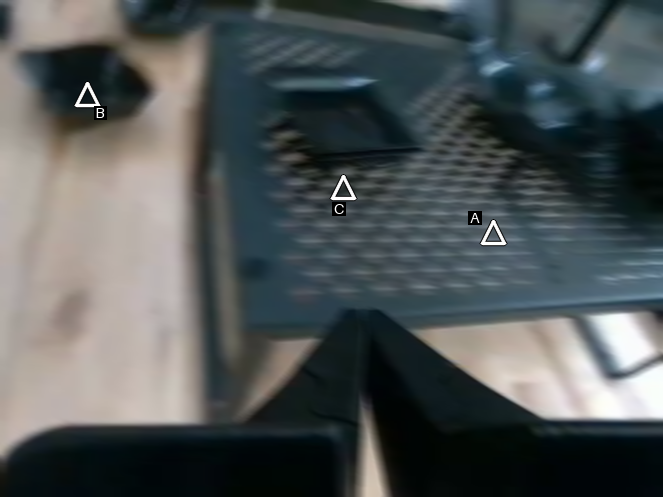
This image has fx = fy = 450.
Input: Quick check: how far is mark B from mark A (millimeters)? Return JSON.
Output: {"answer_mm": 339}
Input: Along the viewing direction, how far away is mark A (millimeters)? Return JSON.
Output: {"answer_mm": 200}
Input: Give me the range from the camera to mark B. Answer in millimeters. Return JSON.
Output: {"answer_mm": 362}
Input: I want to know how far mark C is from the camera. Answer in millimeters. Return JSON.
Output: {"answer_mm": 192}
